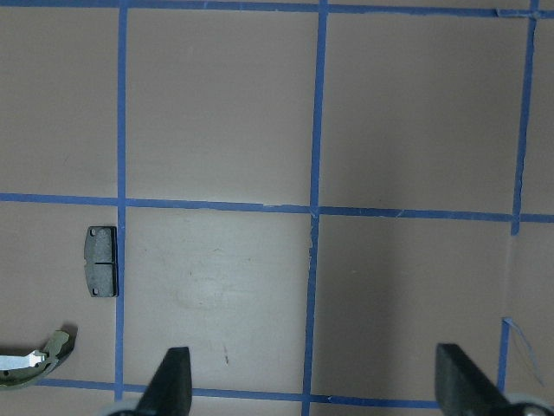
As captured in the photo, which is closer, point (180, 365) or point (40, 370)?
point (180, 365)

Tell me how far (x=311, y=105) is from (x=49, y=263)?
0.384m

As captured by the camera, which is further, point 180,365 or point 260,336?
point 260,336

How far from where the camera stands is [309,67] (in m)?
0.480

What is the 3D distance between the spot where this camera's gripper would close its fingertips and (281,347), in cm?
36.4

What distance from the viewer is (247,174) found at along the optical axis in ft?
1.615

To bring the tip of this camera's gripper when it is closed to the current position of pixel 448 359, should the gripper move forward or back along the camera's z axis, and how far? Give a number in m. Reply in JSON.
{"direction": "back", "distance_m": 0.027}

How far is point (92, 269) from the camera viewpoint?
0.502m

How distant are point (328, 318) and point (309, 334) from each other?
32mm

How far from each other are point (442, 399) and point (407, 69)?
420mm

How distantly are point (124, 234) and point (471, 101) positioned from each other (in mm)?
451

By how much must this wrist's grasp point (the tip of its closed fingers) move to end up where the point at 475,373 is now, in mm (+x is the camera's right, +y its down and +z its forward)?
(47, -8, -39)

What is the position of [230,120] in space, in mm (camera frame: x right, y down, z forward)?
(-59, -108, 488)

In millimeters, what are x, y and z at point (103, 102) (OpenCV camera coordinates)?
(-216, -131, 493)

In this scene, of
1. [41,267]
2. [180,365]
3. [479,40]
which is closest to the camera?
[180,365]

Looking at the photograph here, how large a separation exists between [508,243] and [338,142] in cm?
23.9

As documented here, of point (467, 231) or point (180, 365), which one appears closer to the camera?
point (180, 365)

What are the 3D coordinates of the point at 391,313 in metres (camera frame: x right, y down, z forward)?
(0.139, 0.128, 0.496)

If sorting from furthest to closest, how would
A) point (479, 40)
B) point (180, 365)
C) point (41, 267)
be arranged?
point (41, 267) → point (479, 40) → point (180, 365)

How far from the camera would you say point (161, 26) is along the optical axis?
1.586 ft

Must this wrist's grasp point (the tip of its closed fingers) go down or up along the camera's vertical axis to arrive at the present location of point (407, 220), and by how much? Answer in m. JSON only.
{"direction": "up", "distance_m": 0.044}

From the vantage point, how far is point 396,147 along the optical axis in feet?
1.584

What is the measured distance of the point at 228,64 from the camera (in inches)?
19.05

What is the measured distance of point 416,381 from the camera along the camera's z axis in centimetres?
50.1

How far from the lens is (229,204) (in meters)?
0.495

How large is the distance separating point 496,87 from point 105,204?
1.621ft

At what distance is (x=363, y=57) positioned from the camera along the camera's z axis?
0.477m
